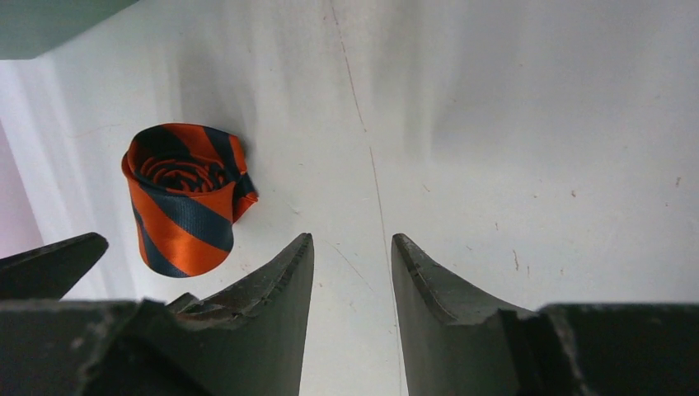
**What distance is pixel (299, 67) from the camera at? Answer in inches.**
7.7

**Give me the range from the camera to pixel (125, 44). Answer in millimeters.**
288

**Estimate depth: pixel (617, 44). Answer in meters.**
0.118

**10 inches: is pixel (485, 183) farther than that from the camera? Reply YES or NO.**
NO

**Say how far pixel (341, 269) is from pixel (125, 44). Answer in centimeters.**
25.7

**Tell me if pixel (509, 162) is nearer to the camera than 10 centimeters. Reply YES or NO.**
NO

